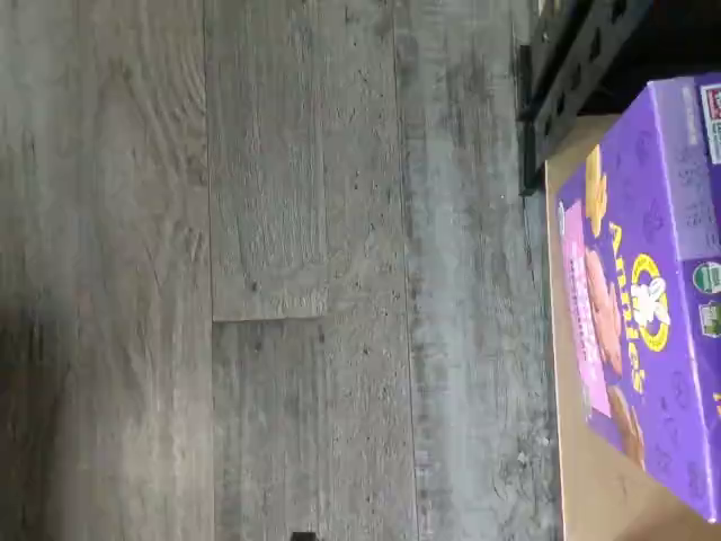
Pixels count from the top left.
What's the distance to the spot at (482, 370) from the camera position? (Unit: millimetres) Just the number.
475
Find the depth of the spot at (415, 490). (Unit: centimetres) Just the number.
47.1
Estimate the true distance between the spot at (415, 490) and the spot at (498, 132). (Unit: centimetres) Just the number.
26.0
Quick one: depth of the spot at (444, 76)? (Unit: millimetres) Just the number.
499
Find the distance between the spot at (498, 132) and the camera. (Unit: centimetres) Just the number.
49.1
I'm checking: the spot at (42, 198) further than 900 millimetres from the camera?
no
